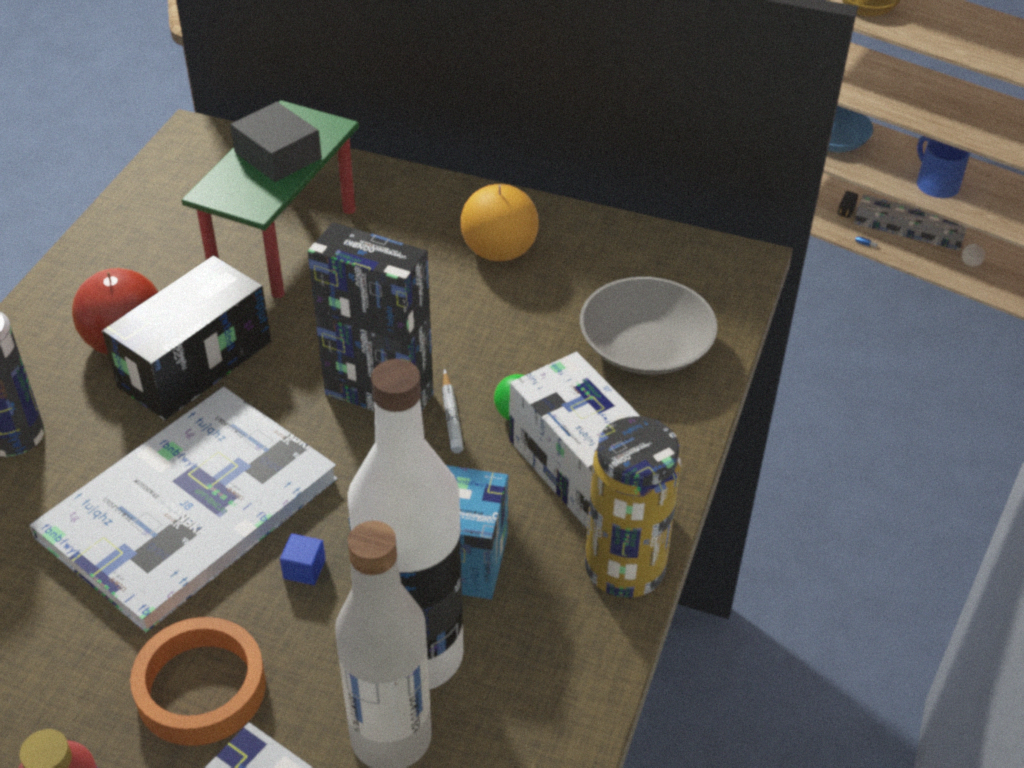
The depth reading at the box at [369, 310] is 117.1 centimetres.
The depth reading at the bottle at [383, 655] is 90.9 centimetres.
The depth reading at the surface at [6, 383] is 115.9 centimetres.
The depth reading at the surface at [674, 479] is 103.3 centimetres.
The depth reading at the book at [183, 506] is 115.7 centimetres.
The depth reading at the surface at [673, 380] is 129.3 centimetres.
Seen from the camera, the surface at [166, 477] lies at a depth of 117.9 centimetres.
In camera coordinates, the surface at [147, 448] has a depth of 120.2 centimetres.
